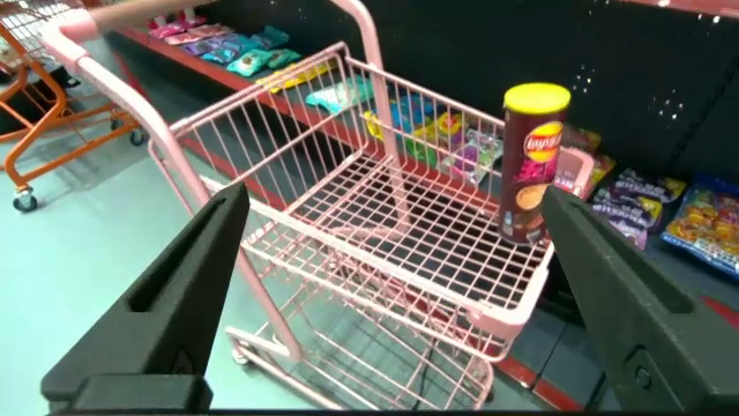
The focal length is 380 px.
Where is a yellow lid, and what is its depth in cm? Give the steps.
Position in the image: (537, 97)
Endpoints: (505, 98), (569, 98)
Size in the image = 569 - 505 = 64 px
Real size ≈ 6.7 cm
Depth = focal length * real size / size in the image = 380 * 6.7 / 64 = 39.8 cm
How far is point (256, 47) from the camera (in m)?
1.246
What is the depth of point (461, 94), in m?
0.984
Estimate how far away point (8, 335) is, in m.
1.154
